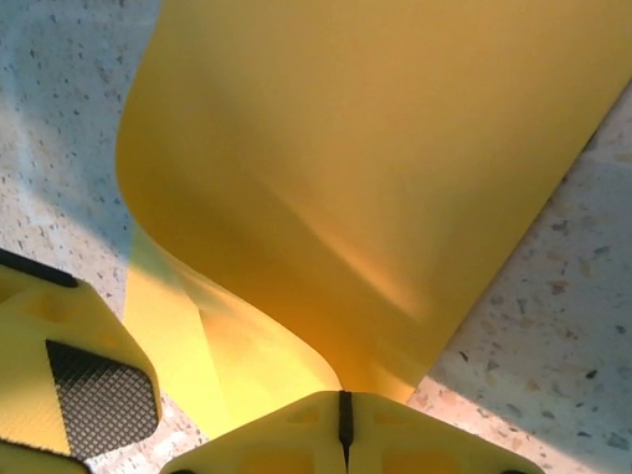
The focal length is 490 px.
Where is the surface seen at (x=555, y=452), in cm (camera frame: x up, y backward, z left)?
(-4.0, -8.8, -4.5)

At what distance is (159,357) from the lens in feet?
0.554

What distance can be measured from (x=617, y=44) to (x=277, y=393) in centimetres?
10.9

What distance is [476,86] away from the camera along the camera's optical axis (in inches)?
3.00

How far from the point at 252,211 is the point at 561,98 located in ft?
0.232

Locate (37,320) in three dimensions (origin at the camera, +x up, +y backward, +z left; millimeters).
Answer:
(-17, -101, 57)

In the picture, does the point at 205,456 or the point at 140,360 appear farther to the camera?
the point at 140,360

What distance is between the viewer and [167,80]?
0.120m

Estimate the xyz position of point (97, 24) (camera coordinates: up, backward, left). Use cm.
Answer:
(5.7, -13.2, 5.8)

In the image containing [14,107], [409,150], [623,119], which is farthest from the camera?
[14,107]

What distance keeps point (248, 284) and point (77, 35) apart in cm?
8.7

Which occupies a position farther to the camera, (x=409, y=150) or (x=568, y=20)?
(x=409, y=150)

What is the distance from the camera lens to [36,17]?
15.0 cm

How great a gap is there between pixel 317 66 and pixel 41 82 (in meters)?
0.112

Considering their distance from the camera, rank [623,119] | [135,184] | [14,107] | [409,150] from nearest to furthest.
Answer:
[623,119] < [409,150] < [135,184] < [14,107]

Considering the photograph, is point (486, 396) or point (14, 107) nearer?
point (486, 396)

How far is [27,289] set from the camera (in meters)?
0.111

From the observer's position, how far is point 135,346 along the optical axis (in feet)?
0.346

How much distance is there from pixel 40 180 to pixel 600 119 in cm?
18.4

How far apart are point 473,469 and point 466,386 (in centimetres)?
3.6

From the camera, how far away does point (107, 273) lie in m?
0.174

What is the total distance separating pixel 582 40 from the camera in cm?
6.5

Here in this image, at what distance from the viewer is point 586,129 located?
6.8 cm
